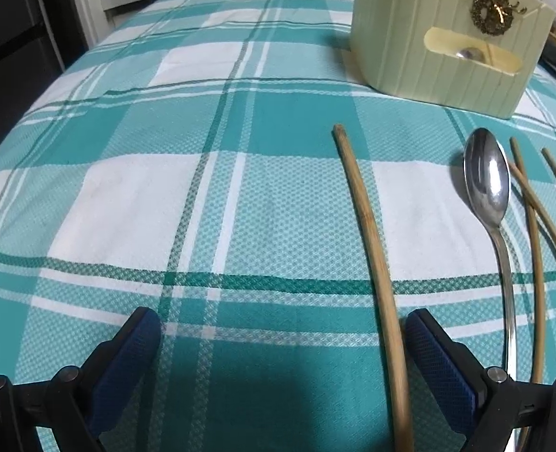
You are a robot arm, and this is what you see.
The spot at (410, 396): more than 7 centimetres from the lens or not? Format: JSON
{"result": true}
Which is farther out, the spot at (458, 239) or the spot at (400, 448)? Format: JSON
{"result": "spot at (458, 239)"}
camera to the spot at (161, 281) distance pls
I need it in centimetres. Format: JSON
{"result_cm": 11.9}
